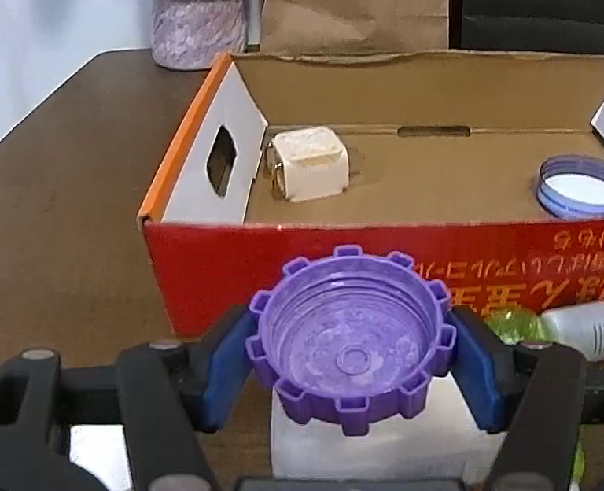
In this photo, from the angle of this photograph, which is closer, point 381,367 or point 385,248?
point 381,367

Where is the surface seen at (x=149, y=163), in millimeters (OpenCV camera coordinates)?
(-121, -62, 447)

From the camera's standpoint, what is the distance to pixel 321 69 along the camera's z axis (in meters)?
0.437

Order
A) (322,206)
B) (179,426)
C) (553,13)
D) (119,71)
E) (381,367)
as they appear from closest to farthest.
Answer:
1. (179,426)
2. (381,367)
3. (322,206)
4. (553,13)
5. (119,71)

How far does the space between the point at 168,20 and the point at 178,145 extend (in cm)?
34.2

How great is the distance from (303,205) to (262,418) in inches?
6.61

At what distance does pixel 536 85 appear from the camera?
1.416 ft

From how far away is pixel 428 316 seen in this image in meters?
0.149

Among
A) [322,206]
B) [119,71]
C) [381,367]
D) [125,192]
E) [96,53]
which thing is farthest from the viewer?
[96,53]

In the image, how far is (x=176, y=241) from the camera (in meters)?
0.254

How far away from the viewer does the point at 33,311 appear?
1.027ft

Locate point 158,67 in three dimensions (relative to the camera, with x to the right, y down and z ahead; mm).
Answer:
(-164, -195, 623)

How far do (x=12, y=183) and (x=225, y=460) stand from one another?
0.311m

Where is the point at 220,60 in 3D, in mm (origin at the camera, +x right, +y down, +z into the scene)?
(-61, -133, 411)

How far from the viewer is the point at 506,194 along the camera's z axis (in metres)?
0.386

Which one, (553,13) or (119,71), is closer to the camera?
(553,13)

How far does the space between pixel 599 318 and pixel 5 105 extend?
841 millimetres

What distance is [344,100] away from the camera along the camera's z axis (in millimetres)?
452

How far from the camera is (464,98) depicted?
44.4 cm

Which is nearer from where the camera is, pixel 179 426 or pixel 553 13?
pixel 179 426

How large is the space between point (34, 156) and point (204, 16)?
9.32 inches

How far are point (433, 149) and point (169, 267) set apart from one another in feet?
0.827

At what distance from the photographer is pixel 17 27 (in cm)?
71.8
